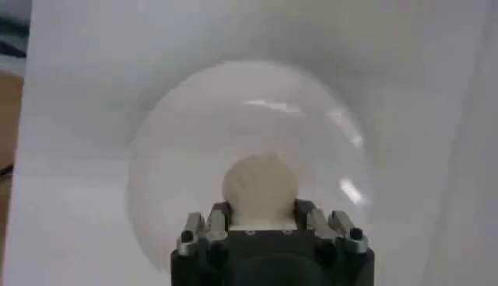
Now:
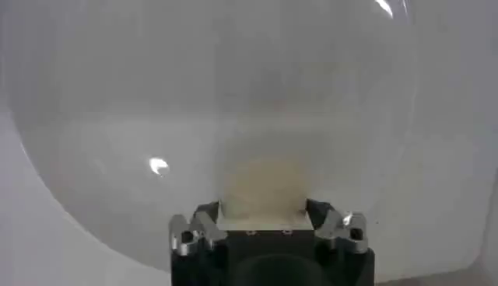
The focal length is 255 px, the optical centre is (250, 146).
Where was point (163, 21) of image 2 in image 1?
[221, 140]
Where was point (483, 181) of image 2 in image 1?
[418, 272]
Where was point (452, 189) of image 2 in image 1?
[394, 273]
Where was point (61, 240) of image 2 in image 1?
[124, 261]
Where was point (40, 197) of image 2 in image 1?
[120, 231]
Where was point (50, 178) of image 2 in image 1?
[134, 221]
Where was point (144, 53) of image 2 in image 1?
[206, 156]
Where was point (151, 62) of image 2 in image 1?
[208, 162]
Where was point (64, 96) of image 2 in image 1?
[155, 174]
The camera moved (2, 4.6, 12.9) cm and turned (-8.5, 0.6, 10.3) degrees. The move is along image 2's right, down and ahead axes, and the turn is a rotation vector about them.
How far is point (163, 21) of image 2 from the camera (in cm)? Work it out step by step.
Same point in image 1: (221, 140)
Lens distortion: small
With the camera's turn undone = (221, 140) rotated by (8.5, -0.6, -10.3) degrees = (214, 108)
Parallax in y = 108 - 21 = 87 px
Pixels from centre = 108 - 146 = -38 px
Depth = (focal length · move down - pixels from centre · move ahead) / parallax = (255 · 4.6 - (-38) · 12.9) / 87 = (1173 - (-490.2)) / 87 = 1663.2 / 87 = 19.1 cm
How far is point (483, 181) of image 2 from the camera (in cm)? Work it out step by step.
Same point in image 1: (418, 272)
Lens distortion: small
With the camera's turn undone = (418, 272) rotated by (8.5, -0.6, -10.3) degrees = (421, 198)
Parallax in x = 421 - 483 = -62 px
Pixels from centre = 421 - 250 = 171 px
Depth = (focal length · move right - pixels from centre · move ahead) / parallax = (255 · 2 - 171 · 12.9) / (-62) = (510 - 2205.9) / (-62) = -1695.9 / (-62) = 27.4 cm
